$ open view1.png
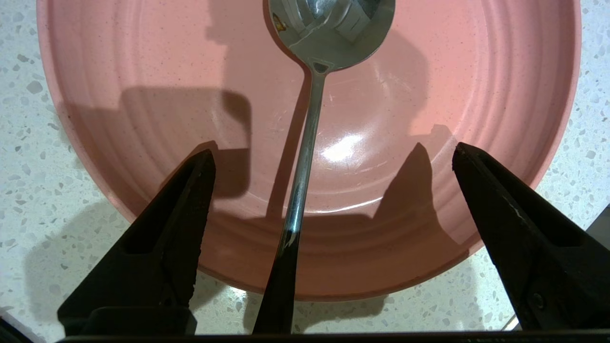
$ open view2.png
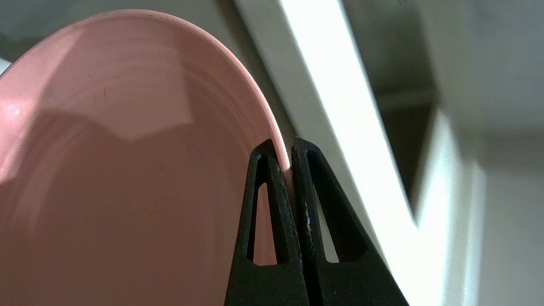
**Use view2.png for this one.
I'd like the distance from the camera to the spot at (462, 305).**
Roughly 577 millimeters

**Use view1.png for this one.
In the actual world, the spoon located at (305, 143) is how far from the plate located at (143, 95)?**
Roughly 65 millimeters

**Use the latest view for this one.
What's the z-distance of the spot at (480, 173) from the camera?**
Roughly 843 millimeters

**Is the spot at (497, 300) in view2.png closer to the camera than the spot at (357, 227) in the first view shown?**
No

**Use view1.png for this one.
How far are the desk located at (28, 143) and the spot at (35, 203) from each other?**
Roughly 25 millimeters

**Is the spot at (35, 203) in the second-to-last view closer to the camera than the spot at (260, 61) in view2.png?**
Yes

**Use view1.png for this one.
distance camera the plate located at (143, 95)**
Roughly 120 millimeters

